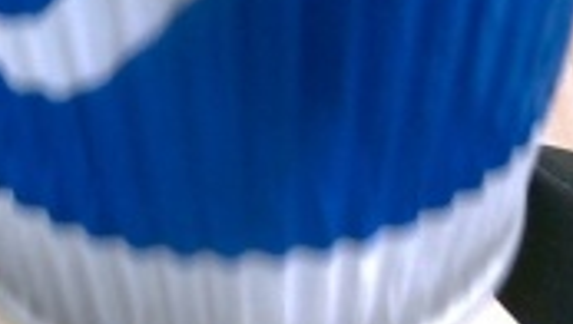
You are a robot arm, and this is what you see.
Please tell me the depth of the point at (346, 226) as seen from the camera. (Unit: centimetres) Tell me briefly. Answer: The range from the camera to the point at (346, 226) is 6.9 centimetres.
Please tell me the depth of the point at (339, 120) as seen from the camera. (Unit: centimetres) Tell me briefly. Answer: The range from the camera to the point at (339, 120) is 6.2 centimetres.
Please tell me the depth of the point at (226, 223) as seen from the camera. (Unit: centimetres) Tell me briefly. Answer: The range from the camera to the point at (226, 223) is 6.6 centimetres.
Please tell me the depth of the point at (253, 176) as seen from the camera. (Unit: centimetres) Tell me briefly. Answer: The range from the camera to the point at (253, 176) is 6.4 centimetres.
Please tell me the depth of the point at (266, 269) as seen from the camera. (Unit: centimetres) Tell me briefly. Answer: The range from the camera to the point at (266, 269) is 6.9 centimetres.
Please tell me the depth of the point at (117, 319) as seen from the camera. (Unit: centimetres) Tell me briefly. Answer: The range from the camera to the point at (117, 319) is 7.3 centimetres.
